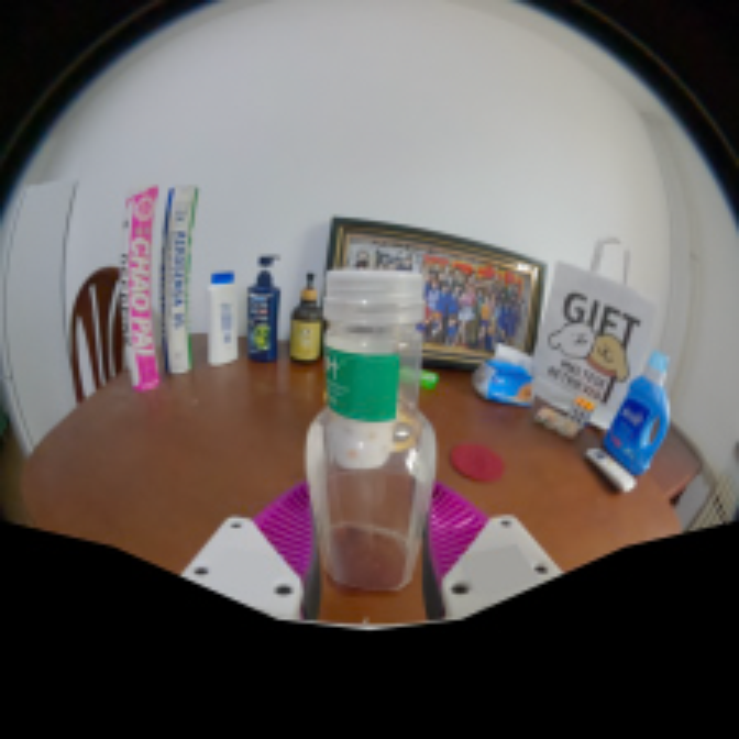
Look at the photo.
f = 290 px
1. Is the point at (183, 381) further away from the camera than the point at (166, 433)?
Yes
2. What's nearer the camera in this picture, the point at (196, 509) or the point at (189, 423)?
The point at (196, 509)
3. Tell me how far into the scene the point at (268, 219) sits, measured from the camera. Use inches. Roughly is fine.
26 inches
4. What's the z-distance of the point at (423, 196) from the camera in inches? Roughly is fine.
26 inches
5. What depth does the camera see the point at (562, 361) at in inches? Roughly is fine.
23 inches
6. How far is the point at (166, 433) from the point at (196, 509) in inches? Roughly is fine.
6 inches
